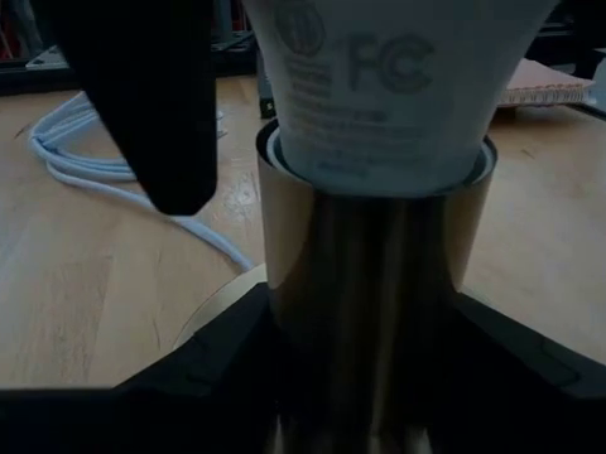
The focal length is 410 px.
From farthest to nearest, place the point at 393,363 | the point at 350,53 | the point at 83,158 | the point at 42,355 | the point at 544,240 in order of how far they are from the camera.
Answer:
the point at 83,158, the point at 544,240, the point at 42,355, the point at 393,363, the point at 350,53

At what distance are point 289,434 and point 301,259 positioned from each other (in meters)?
0.05

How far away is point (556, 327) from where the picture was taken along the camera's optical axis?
0.15 meters

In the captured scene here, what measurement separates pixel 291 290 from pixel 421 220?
2.7 centimetres

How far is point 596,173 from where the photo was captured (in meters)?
0.25

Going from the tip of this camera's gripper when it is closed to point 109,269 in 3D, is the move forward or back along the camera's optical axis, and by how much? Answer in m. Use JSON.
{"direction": "forward", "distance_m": 0.082}

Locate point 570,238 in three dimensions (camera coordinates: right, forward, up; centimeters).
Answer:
(12.9, 19.2, -0.6)

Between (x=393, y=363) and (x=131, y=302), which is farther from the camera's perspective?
(x=131, y=302)

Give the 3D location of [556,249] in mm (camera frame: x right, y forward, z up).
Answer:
(118, 186, -10)

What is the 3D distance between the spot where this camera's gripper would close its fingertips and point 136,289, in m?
0.11

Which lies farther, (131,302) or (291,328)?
(131,302)

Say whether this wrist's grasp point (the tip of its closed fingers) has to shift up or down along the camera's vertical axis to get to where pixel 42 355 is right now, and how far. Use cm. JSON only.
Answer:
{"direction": "down", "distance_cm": 2.6}

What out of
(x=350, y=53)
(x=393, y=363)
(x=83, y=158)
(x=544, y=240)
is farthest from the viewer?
(x=83, y=158)

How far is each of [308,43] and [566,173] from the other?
0.26m

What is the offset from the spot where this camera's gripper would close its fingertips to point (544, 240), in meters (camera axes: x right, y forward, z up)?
(0.103, 0.083, 0.014)

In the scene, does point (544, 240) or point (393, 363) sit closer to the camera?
point (393, 363)

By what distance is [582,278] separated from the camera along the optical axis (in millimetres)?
169

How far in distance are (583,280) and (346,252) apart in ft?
0.50

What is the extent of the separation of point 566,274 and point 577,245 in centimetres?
2.6

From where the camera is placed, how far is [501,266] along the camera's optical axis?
17.8 centimetres

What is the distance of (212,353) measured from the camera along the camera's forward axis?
6.8 cm

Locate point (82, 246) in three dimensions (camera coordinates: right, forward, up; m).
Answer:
(-0.110, 0.206, -0.010)

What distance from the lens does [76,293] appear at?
0.18 meters

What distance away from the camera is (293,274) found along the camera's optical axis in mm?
72

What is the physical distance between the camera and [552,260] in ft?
0.59

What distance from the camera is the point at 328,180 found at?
6.3 centimetres

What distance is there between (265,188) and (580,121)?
0.35m
